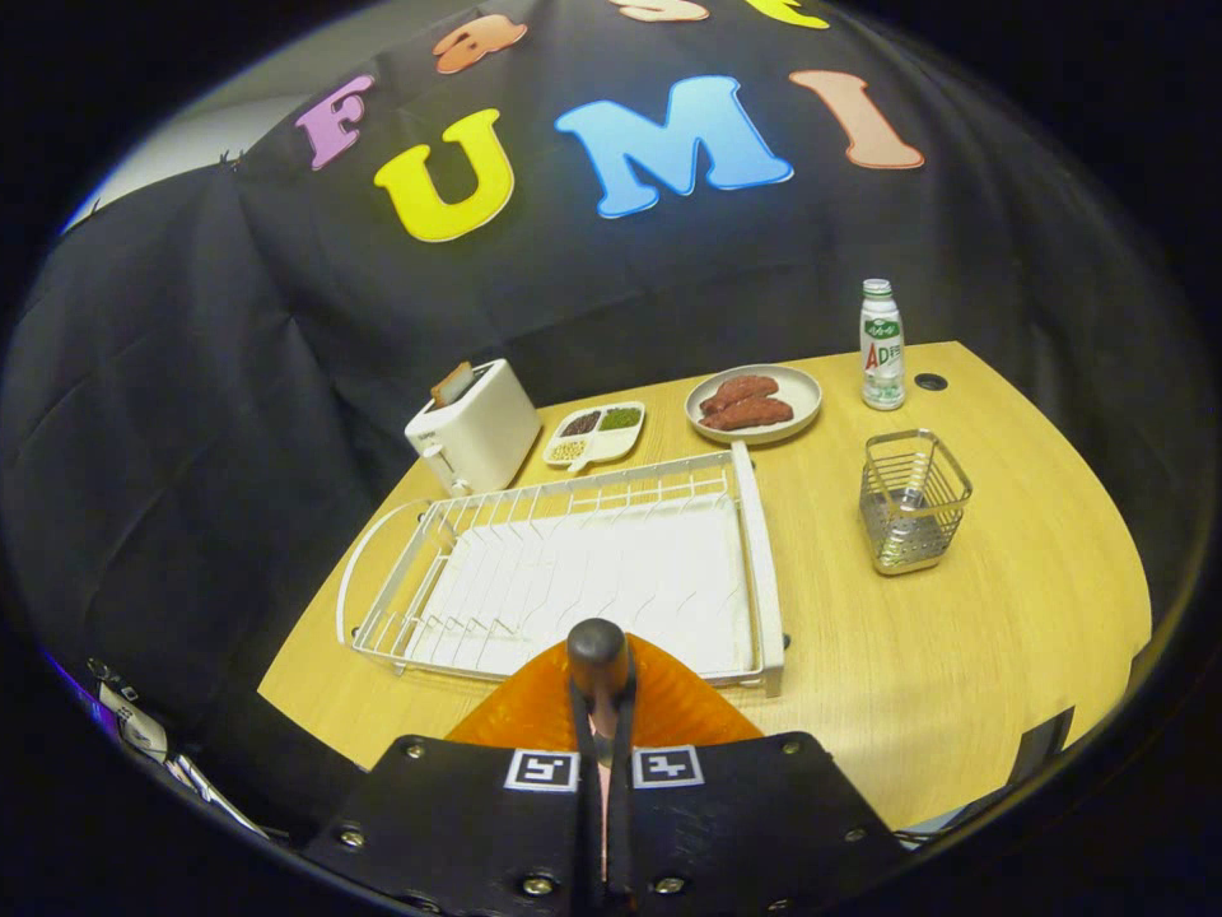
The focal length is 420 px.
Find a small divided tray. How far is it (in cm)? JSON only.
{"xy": [586, 447], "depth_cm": 60.2}
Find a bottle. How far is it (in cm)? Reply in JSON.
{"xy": [880, 313], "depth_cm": 38.0}
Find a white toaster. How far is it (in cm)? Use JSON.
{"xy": [472, 437], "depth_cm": 54.8}
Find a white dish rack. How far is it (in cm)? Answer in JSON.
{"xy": [630, 545], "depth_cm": 42.0}
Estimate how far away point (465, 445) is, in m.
0.545
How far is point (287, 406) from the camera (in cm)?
79.0
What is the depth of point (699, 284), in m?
0.626
